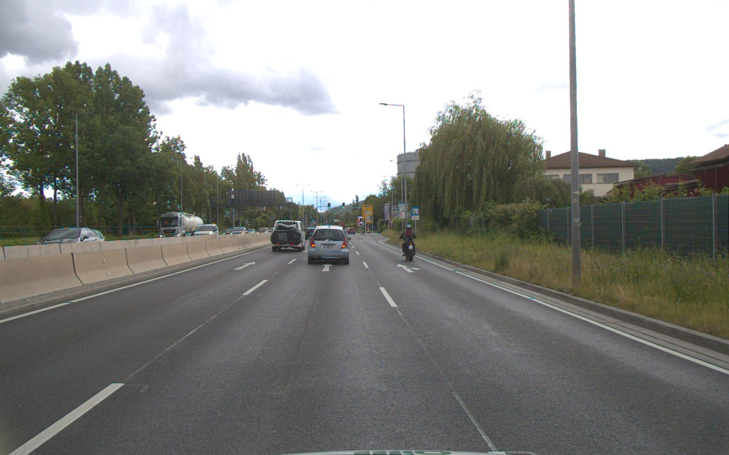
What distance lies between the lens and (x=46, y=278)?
12895 mm

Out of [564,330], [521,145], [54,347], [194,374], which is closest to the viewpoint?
[194,374]

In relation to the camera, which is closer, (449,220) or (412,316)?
(412,316)

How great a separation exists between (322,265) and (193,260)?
540 centimetres

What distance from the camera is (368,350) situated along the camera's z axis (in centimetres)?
778

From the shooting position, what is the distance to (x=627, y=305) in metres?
11.2

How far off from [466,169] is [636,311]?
136 feet

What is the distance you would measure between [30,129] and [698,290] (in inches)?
2570

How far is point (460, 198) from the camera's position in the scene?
170ft

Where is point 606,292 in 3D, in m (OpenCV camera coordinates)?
(4.80, 1.34, 12.45)

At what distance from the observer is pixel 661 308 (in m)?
10.3

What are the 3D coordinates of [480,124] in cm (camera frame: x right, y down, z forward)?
(952, -817, 5294)

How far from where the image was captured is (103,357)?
7.16m

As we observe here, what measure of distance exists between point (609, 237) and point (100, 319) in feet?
56.2

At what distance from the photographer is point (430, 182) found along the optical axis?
53.3m

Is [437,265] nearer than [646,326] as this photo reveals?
No

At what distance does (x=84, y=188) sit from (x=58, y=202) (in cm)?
504

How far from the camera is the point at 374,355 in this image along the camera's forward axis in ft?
24.3

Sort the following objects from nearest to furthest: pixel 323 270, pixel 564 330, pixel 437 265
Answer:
pixel 564 330
pixel 323 270
pixel 437 265

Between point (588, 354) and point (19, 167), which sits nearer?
point (588, 354)

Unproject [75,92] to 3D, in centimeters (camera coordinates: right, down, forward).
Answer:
(-3055, -1301, 6357)

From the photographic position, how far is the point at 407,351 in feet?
25.4

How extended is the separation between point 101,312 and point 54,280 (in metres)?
3.08
